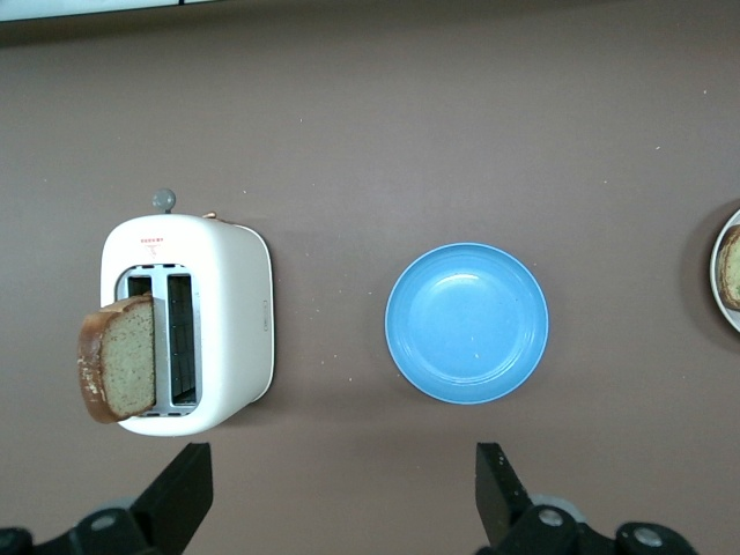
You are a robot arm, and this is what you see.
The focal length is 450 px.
Q1. image from the wrist: is it up or down to get on the white toaster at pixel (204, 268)
Tell me briefly.
A1. Up.

Q2. Which of the slice at pixel (117, 335) and the blue plate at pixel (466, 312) is closer to the fingertips? Tell me briefly.
A2. The slice — that one's closer.

Q3. From the jaws, how far left or right is the white toaster (m)? Tell me briefly.
A3. That's 0.156 metres left.

Q4. 0.5 metres forward along the gripper axis — would that still leave it short of the white toaster?
A4. no

